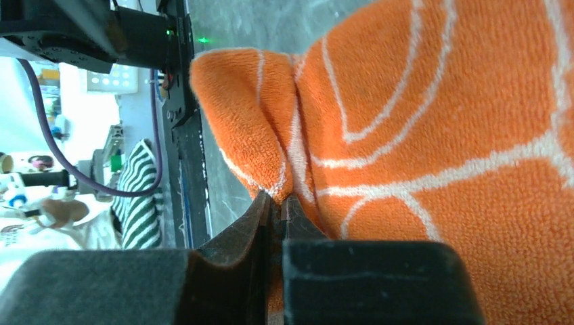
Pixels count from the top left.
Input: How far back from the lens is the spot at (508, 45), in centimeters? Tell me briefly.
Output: From the viewpoint of this photo, the spot at (508, 45) is 7.9 cm away.
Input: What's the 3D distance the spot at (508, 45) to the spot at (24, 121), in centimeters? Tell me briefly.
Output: The Euclidean distance from the spot at (508, 45) to the spot at (24, 121) measures 247.6 cm.
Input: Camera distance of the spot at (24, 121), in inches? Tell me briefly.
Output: The spot at (24, 121) is at a depth of 71.9 in.
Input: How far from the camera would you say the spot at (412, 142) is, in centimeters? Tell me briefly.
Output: The distance from the camera to the spot at (412, 142) is 10.4 cm.
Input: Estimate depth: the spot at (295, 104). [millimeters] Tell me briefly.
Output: Along the camera's viewing axis, the spot at (295, 104) is 149 mm out.
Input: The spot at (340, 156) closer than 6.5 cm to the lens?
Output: nope
